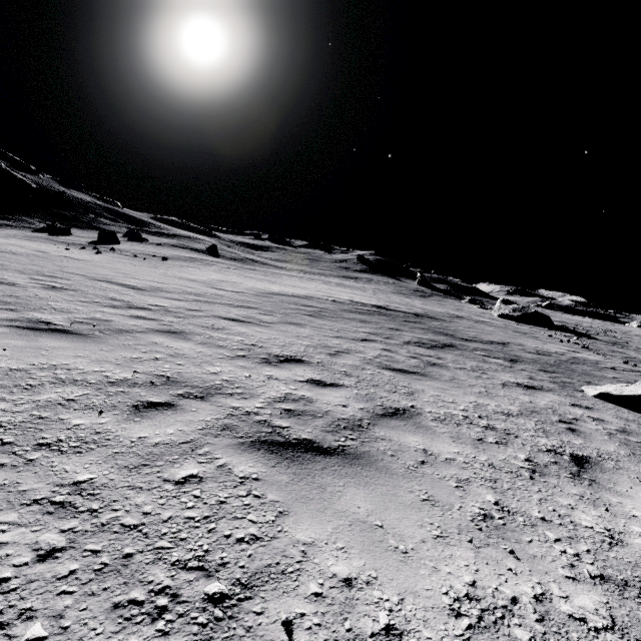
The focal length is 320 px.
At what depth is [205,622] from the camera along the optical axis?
1.29 m

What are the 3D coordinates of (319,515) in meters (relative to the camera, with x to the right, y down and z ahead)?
(0.00, 1.23, 2.03)

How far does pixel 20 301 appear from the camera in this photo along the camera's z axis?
569 centimetres

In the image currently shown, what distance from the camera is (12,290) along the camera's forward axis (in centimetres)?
639

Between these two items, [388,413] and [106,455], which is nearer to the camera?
[106,455]

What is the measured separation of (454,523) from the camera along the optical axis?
2.22 meters

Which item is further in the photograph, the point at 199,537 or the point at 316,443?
the point at 316,443

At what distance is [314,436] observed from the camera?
10.0 feet

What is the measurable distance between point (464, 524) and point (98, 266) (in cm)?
1599

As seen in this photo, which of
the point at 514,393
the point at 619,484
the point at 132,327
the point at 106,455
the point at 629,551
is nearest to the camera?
the point at 106,455

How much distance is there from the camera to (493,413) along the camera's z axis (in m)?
4.98

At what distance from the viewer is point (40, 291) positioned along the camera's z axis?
6836 millimetres

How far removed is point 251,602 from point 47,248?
2198 centimetres

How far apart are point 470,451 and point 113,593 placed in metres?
3.28

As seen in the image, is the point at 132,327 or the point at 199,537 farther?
the point at 132,327

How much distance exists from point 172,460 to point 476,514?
2246mm

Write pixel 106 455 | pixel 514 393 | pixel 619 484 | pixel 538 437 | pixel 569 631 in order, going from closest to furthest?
pixel 569 631, pixel 106 455, pixel 619 484, pixel 538 437, pixel 514 393

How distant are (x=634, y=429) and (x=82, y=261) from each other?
18982mm

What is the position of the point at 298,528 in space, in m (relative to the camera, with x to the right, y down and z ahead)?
(-0.13, 1.22, 1.88)

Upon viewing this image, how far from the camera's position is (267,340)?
22.1 feet

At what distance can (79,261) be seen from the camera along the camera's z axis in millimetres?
14133

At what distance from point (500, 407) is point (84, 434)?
567cm

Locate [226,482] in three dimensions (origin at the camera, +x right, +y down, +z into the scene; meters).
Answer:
(-0.63, 1.09, 2.15)
